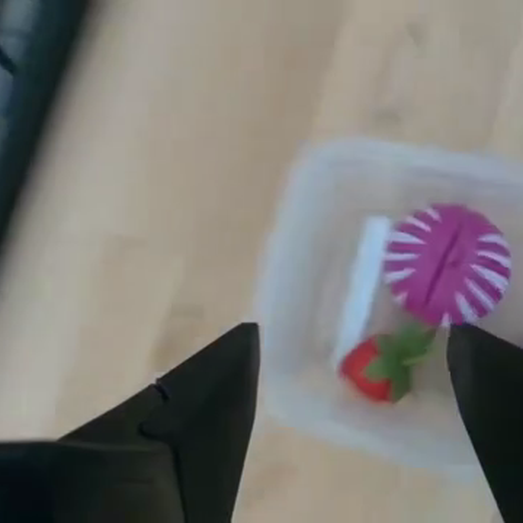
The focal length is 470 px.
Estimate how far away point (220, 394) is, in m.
0.07
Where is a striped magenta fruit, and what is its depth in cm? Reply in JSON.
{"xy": [448, 252], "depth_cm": 19.5}
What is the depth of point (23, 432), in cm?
26.2
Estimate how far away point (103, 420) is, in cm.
6.3
